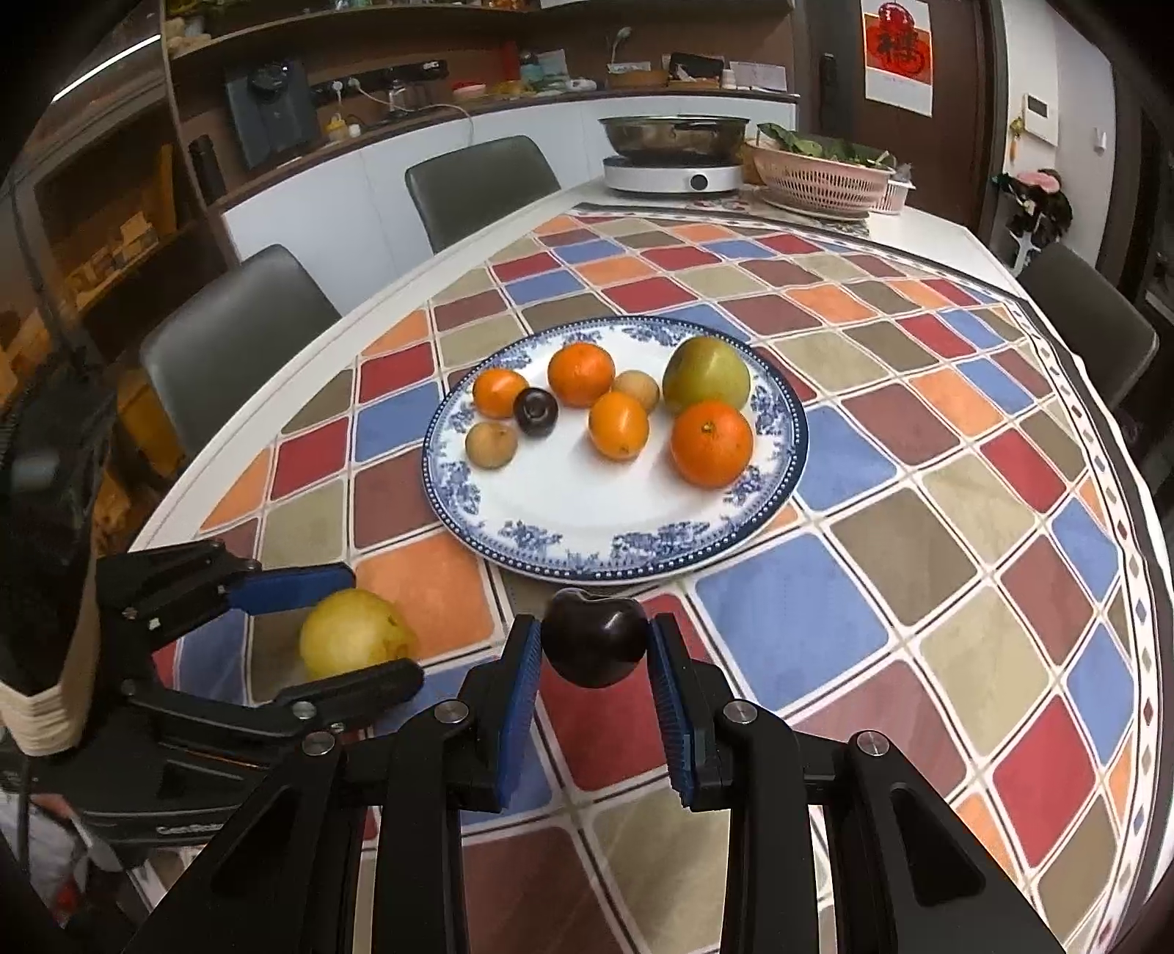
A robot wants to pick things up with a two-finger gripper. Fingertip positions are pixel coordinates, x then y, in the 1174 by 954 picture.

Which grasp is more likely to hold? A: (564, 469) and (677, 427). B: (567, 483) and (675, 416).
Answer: B

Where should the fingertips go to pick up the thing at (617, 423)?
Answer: [[580, 451], [658, 432]]

